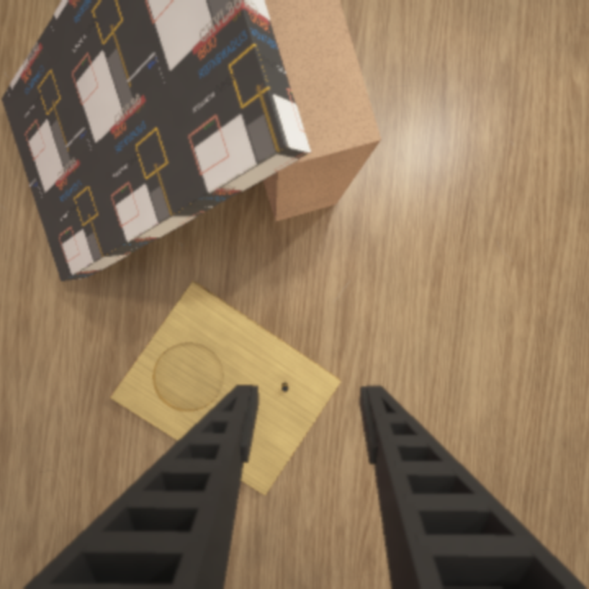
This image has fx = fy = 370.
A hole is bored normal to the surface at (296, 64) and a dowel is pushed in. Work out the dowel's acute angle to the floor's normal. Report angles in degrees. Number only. 0
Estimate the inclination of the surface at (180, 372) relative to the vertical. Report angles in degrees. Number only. 90
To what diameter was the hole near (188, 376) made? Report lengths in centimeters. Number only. 4.7
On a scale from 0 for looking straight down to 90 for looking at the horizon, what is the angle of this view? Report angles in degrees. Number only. 3
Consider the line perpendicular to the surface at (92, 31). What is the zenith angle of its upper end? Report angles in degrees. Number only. 40
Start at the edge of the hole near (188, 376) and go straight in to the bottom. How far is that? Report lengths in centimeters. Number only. 0.5
